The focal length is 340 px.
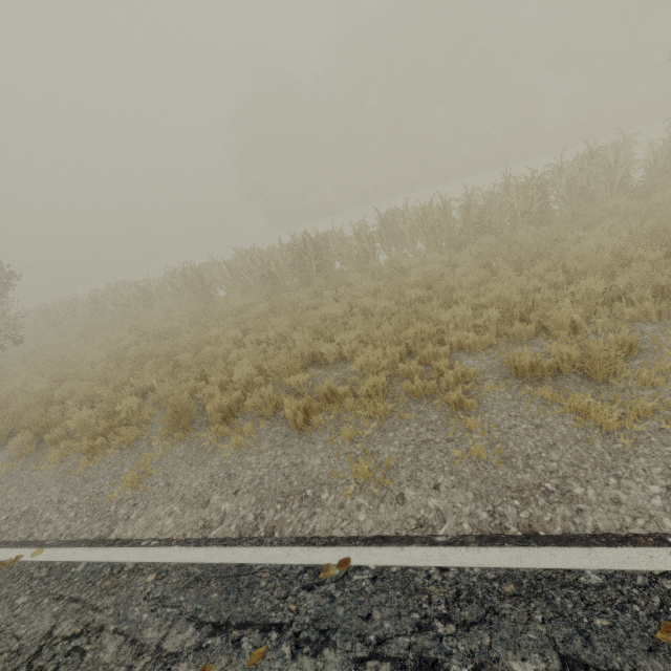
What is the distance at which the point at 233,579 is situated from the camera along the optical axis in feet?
10.3

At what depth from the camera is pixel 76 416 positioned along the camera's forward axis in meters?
6.60

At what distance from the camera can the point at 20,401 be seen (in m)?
8.52

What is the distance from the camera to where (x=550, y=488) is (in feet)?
10.4

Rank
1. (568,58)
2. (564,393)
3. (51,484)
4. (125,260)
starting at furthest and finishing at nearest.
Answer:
(125,260)
(568,58)
(51,484)
(564,393)

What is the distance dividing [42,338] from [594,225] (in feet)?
79.6

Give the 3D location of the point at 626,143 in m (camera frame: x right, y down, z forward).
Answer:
(10.37, -6.85, 11.95)

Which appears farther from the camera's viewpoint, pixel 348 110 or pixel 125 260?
pixel 125 260

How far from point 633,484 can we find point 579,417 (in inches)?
30.3

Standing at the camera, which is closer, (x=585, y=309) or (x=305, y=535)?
(x=305, y=535)

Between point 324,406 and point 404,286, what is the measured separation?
4.21 meters

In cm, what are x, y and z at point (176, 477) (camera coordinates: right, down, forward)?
(-235, 210, 496)

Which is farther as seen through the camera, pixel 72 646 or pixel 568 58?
pixel 568 58

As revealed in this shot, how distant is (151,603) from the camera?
3.15 meters

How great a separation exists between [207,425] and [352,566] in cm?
394

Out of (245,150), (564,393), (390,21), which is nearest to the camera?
(564,393)

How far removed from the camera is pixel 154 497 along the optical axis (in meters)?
4.72

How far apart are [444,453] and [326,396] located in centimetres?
203

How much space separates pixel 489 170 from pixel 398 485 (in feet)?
106

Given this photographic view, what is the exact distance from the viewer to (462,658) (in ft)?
7.13

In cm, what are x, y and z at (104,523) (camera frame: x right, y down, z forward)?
(-310, 253, 450)

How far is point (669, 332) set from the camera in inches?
179
